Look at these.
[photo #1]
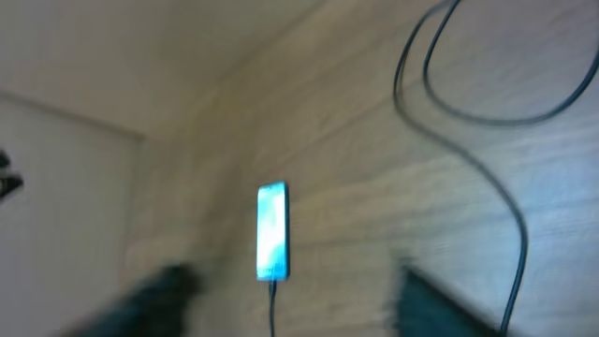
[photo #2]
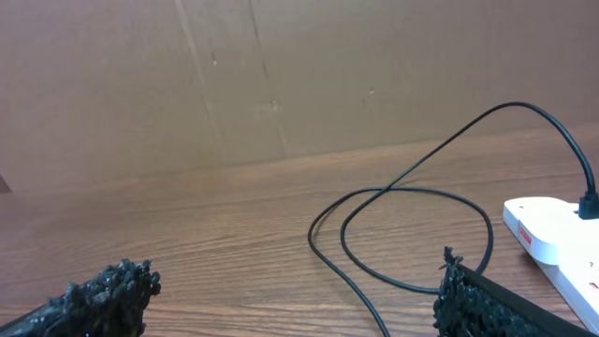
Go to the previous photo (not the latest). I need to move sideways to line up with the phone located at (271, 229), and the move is 4.6 centimetres to the left.
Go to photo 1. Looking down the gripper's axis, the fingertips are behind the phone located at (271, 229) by 35.8 centimetres.
